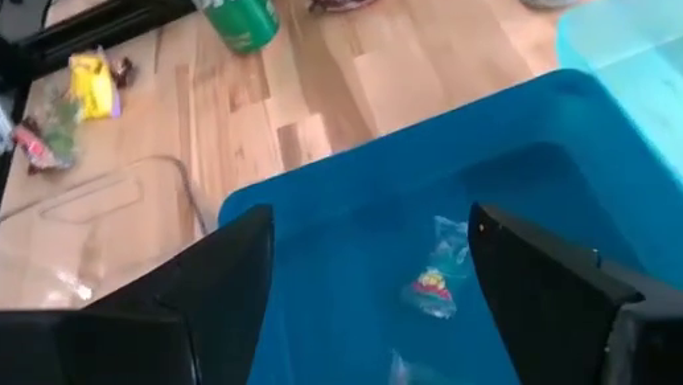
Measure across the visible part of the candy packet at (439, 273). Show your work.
True span ≈ 6.6 cm
Opposite edges: (425, 313), (459, 222)
Apparent span = √((459 - 425)² + (313 - 222)²) = 97 px
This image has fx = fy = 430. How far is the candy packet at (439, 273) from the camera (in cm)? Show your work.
Distance from the camera = focal length · true span / apparent span = 430 · 6.6 / 97 = 29.3 cm
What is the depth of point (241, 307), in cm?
7.9
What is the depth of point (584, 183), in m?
0.292
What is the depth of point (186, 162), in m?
0.411
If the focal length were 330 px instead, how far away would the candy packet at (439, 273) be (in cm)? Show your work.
Distance from the camera = focal length · true span / apparent span = 330 · 6.6 / 97 = 22.5 cm
